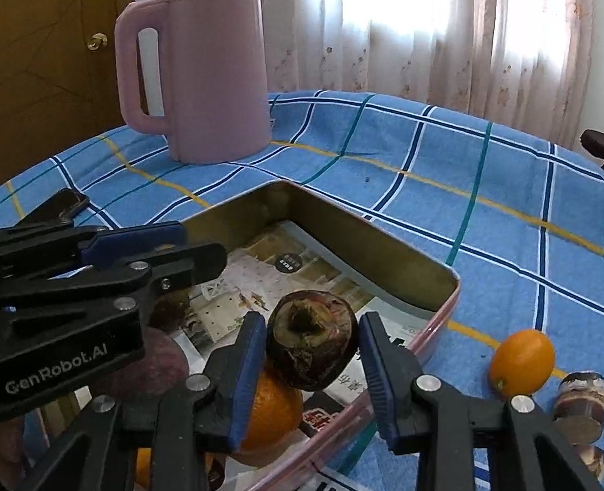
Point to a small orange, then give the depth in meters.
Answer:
(521, 362), 0.126 meters

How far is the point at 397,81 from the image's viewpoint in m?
1.051

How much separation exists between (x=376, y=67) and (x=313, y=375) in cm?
118.5

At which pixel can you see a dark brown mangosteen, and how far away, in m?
(311, 341), 0.112 m

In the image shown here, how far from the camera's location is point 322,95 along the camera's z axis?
0.403 meters

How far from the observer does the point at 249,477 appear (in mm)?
114

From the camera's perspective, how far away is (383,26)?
93.7cm

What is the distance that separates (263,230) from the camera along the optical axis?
0.245m

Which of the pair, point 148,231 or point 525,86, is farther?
point 525,86

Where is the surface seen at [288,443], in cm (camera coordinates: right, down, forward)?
(-0.7, 9.0, 12.6)

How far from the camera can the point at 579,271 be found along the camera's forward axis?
0.649 ft

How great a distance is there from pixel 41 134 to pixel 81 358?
1058 mm

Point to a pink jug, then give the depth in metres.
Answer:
(194, 69), 0.304 metres

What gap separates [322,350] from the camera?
11.1cm

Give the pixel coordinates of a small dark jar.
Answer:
(579,402)

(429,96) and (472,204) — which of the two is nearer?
(472,204)

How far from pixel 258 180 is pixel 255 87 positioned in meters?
0.125

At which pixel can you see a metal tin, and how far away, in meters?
[359, 244], 0.198 meters

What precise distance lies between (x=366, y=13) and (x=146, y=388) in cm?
117.3

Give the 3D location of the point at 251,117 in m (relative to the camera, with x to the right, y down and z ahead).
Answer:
(-0.060, -0.151, 0.361)

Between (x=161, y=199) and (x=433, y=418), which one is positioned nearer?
(x=433, y=418)

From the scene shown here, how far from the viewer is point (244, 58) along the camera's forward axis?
31.5cm
